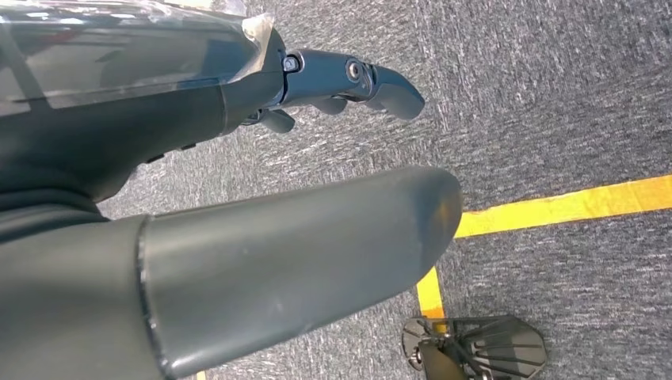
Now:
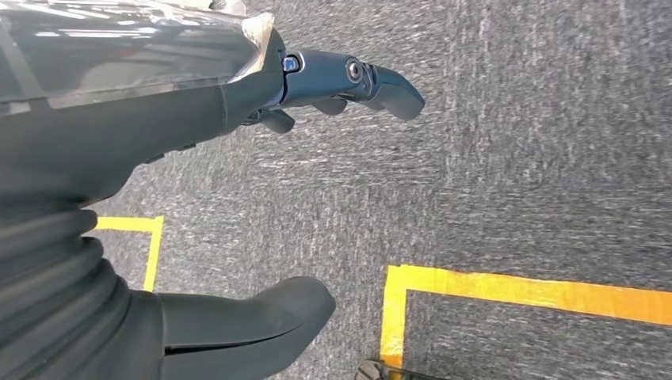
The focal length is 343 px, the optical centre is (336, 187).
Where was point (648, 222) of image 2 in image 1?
[653, 108]
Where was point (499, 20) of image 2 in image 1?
out of view
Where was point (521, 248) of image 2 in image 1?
[531, 171]
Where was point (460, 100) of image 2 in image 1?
[436, 46]
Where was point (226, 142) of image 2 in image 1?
[231, 153]
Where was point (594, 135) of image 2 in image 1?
[577, 38]
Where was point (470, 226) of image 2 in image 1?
[476, 163]
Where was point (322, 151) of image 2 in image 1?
[319, 135]
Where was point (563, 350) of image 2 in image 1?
[597, 258]
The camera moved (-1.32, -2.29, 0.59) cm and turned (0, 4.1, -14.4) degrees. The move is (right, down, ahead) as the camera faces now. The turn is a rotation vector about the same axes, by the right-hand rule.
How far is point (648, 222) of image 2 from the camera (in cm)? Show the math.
Same point in image 1: (653, 108)
Lens distortion: small
With the camera's turn undone = (653, 108) rotated by (0, -4.1, 14.4) degrees = (619, 186)
Parallax in y = 186 - 222 = -36 px
Pixels from centre = 186 - 187 = -1 px
Depth = (focal length · move down - pixels from centre · move ahead) / parallax = (343 · (-2.29) - (-1) · 0.59) / (-36) = (-785.47 - (-0.59)) / (-36) = -784.88 / (-36) = 21.8 cm
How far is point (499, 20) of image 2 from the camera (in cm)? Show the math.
Same point in image 1: out of view, so can't triangulate
Depth ≈ 28.4 cm
